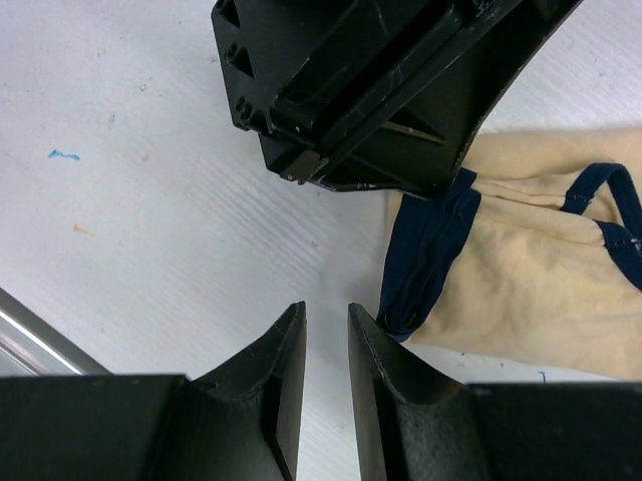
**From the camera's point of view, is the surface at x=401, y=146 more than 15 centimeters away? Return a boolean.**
False

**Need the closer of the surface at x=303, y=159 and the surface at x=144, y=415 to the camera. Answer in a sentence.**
Looking at the surface at x=303, y=159 and the surface at x=144, y=415, the camera sits closer to the surface at x=144, y=415.

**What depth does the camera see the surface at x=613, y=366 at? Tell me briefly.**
The scene depth at the surface at x=613, y=366 is 17.0 centimeters.

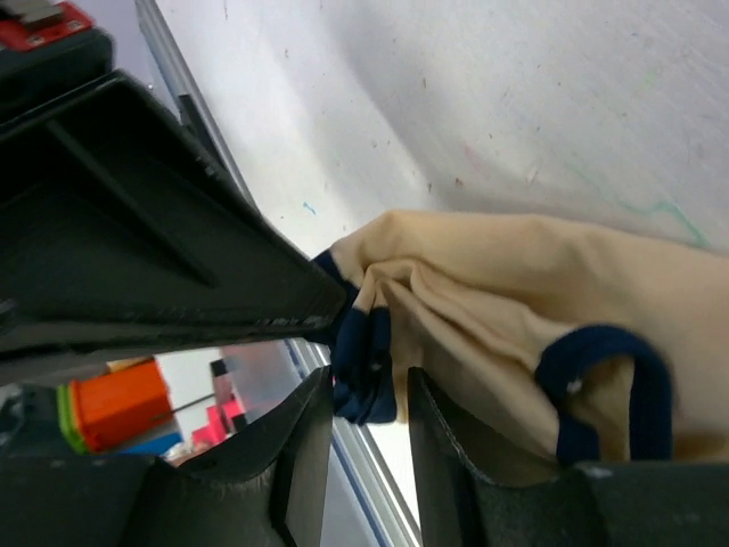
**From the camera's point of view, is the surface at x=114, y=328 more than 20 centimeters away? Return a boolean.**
False

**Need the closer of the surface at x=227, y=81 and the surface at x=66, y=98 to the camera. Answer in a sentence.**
Looking at the surface at x=227, y=81 and the surface at x=66, y=98, the camera sits closer to the surface at x=66, y=98.

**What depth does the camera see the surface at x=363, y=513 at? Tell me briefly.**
The scene depth at the surface at x=363, y=513 is 33.0 centimeters.

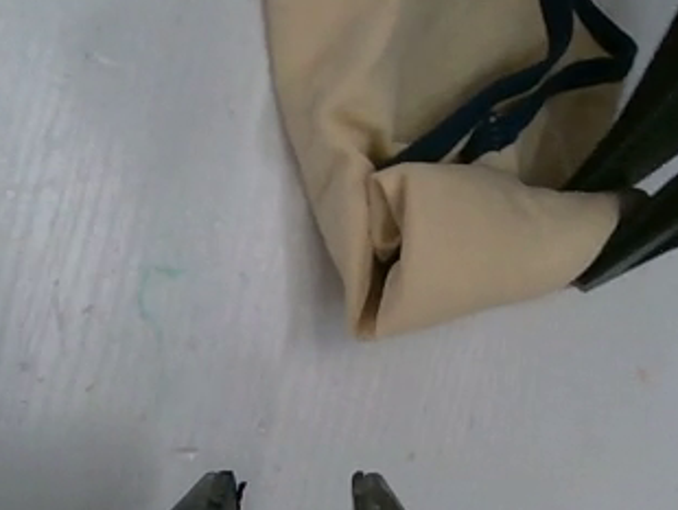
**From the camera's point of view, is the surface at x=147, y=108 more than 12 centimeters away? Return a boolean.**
True

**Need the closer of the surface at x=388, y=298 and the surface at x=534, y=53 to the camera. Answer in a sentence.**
Looking at the surface at x=388, y=298 and the surface at x=534, y=53, the camera sits closer to the surface at x=388, y=298.

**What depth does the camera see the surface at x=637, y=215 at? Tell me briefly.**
The scene depth at the surface at x=637, y=215 is 22.0 centimeters.

